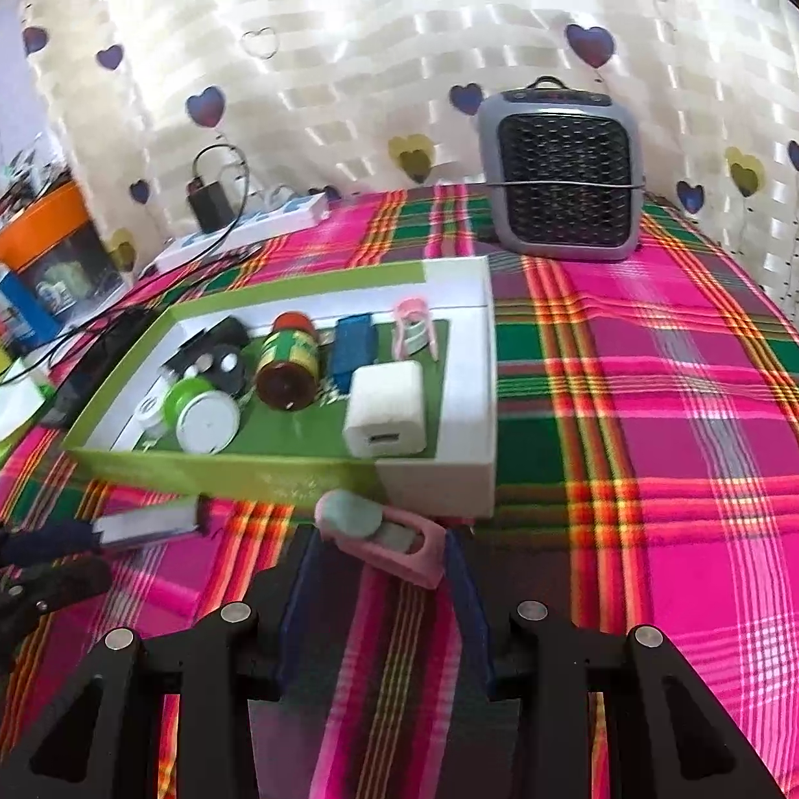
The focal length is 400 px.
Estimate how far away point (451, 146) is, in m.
0.41
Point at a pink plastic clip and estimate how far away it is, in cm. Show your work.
Position in the image: (412, 314)
Opposite edges: (395, 328), (434, 328)
Size in the image = 434 − 395 = 39 px
True size ≈ 2.1 cm
Depth = focal length × true size ÷ size in the image = 400 × 2.1 ÷ 39 = 21.5 cm
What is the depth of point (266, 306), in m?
0.26
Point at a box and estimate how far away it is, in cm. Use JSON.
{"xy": [448, 481], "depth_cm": 12.9}
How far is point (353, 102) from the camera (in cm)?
37.3
